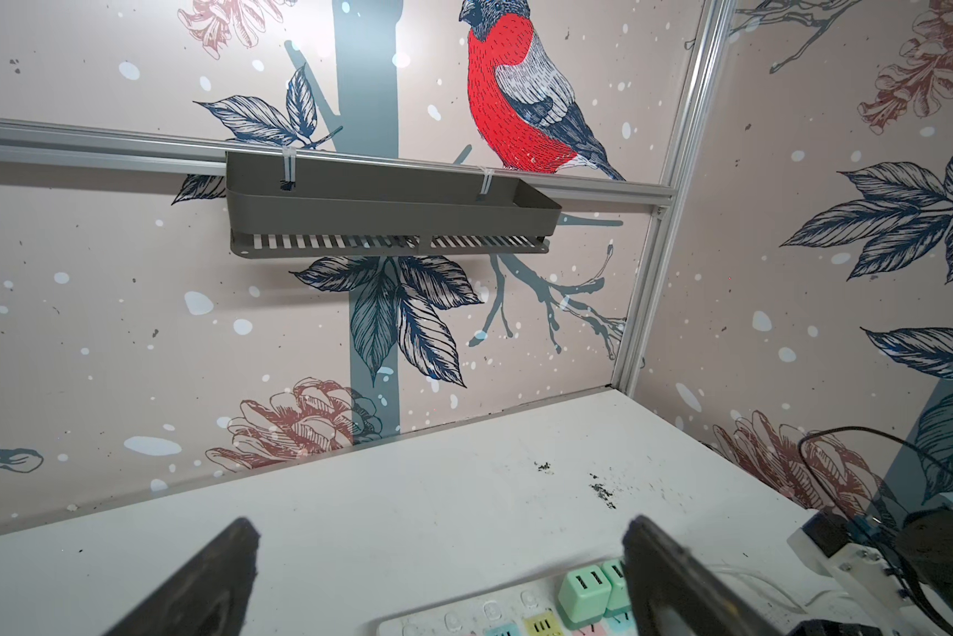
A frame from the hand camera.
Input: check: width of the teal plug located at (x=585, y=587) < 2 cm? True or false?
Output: False
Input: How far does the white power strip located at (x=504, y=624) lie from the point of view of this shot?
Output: Around 0.362 m
